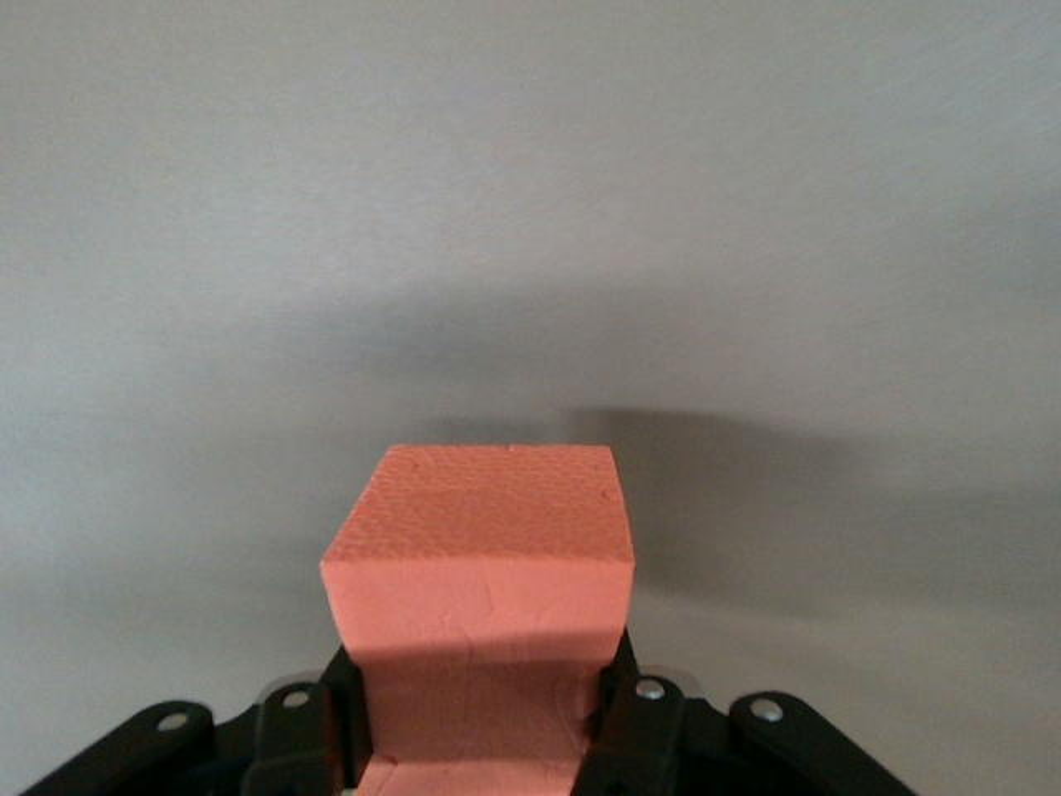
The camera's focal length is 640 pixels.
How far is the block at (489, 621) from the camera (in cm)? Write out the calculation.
Actual span ≈ 5.6 cm
Opposite edges: (335, 621), (624, 621)
Span in pixels = 624 - 335 = 289 px
Depth = focal length × actual span / span in pixels = 640 × 5.6 / 289 = 12.4 cm
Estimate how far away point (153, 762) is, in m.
0.097
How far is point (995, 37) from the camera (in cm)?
17.0
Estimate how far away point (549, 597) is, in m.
0.123
